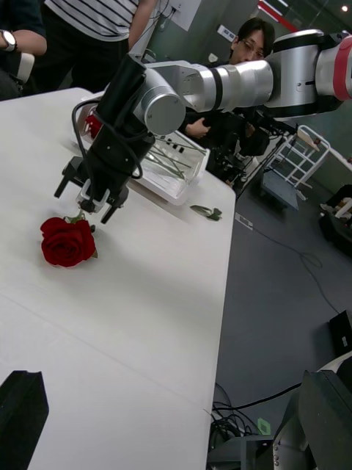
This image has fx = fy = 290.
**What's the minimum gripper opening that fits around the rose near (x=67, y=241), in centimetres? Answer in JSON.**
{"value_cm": 8.2}

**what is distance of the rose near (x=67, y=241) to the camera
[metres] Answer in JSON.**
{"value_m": 0.467}

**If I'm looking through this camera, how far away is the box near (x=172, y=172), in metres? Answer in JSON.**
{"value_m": 0.942}

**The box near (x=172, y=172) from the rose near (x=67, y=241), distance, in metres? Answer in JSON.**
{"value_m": 0.548}

